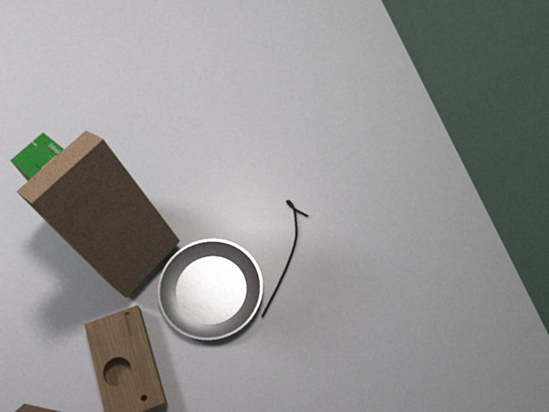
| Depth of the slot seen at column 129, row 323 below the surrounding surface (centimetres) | 0.4 |
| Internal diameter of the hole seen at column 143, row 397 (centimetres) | 0.9 |
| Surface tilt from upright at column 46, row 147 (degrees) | 90 |
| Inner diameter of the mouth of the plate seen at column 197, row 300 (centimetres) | 16.5 |
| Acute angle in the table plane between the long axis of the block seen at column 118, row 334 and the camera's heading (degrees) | 20 |
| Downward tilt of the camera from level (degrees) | 64 |
